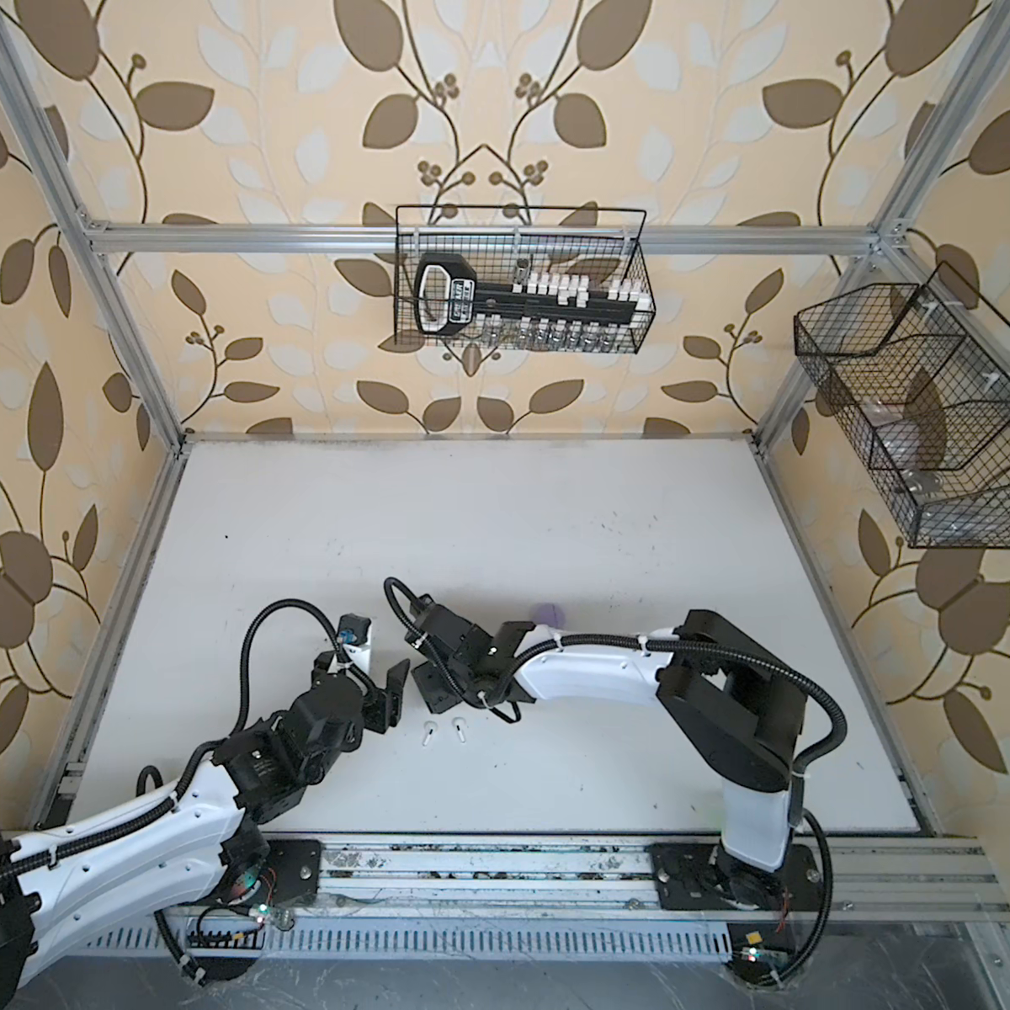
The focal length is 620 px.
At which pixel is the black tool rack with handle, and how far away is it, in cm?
(449, 296), 84.7 cm
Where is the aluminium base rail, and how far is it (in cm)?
(361, 880), 76.3 cm
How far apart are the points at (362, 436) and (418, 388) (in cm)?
15.4
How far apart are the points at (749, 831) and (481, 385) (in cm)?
81.2
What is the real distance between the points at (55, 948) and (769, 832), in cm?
62.3
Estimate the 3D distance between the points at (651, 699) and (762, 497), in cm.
77.4
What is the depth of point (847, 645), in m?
0.995
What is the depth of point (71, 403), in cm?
92.4
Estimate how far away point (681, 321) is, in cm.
105.7
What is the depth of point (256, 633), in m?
0.725
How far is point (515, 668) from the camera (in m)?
0.621
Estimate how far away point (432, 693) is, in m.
0.810
